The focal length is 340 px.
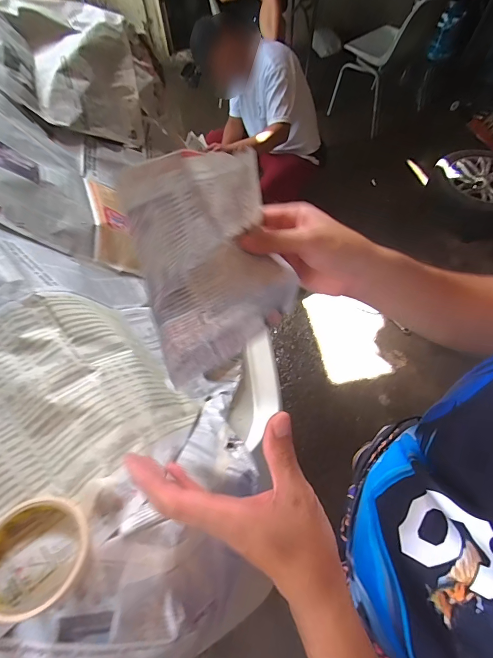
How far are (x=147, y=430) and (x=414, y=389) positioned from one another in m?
1.242

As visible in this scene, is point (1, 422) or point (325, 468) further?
point (325, 468)

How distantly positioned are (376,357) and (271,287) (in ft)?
4.229

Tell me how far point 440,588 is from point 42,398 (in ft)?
1.358

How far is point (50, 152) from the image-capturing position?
2.439 feet

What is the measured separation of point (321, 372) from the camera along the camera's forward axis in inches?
58.52

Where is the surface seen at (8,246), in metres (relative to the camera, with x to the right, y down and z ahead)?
(-0.357, -0.124, 0.509)

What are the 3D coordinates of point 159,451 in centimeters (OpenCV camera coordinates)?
(-9.9, 13.9, 38.6)

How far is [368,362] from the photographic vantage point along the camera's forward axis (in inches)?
58.93

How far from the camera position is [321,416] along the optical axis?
1371 millimetres

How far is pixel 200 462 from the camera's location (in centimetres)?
40.2

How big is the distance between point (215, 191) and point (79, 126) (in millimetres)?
791

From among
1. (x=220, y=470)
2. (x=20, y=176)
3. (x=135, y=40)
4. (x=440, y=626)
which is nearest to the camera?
(x=440, y=626)

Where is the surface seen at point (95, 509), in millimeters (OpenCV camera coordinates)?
(-148, 176, 331)

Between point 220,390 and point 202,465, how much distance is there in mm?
293

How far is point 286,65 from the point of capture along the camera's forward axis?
1325 millimetres

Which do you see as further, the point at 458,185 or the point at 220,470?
the point at 458,185

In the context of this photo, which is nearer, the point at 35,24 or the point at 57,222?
the point at 57,222

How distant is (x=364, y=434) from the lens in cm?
130.9

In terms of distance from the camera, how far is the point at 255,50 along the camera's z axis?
1.324 m

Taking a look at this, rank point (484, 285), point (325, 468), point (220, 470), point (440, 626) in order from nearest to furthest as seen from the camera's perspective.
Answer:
point (440, 626)
point (484, 285)
point (220, 470)
point (325, 468)

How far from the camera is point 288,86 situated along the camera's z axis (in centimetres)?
137.6

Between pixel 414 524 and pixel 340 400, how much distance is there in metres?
1.126
